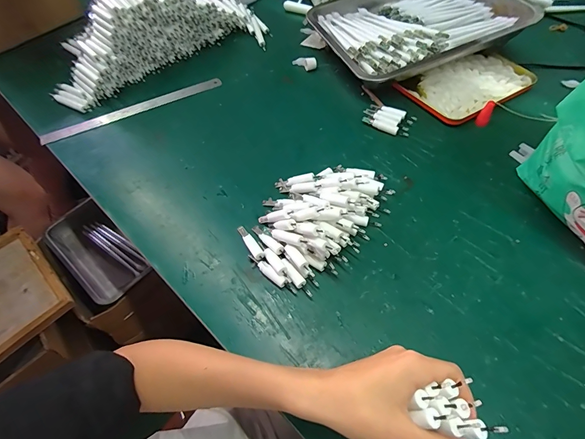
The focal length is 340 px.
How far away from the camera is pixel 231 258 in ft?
1.435

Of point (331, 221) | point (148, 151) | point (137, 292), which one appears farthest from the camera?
point (137, 292)

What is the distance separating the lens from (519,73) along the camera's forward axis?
0.606 meters

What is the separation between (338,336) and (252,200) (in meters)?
0.220

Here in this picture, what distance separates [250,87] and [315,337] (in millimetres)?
490

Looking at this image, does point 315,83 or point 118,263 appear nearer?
point 315,83

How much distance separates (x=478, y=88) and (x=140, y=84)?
25.05 inches

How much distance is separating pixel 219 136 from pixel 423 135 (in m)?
0.330

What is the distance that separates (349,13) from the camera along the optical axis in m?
0.695

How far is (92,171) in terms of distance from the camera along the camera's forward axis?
0.555 metres

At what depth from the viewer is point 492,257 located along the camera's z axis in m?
0.416

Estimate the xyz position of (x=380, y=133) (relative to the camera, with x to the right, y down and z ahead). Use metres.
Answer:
(0.142, -0.139, 0.557)

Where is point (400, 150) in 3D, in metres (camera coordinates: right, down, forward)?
(0.167, -0.107, 0.531)

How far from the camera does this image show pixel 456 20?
0.657 metres

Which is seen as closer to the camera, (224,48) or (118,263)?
(224,48)

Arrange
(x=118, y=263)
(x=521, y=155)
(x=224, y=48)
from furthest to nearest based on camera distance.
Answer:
(x=118, y=263)
(x=224, y=48)
(x=521, y=155)

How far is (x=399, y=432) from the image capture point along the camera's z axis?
0.240 m

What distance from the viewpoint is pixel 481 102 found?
56.9cm

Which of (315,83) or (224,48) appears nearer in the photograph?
(315,83)

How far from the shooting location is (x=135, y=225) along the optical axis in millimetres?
483

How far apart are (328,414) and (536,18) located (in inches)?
28.04

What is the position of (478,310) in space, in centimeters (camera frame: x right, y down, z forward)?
(20.5, 10.1, 37.9)

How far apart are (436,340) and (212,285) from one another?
26.2cm
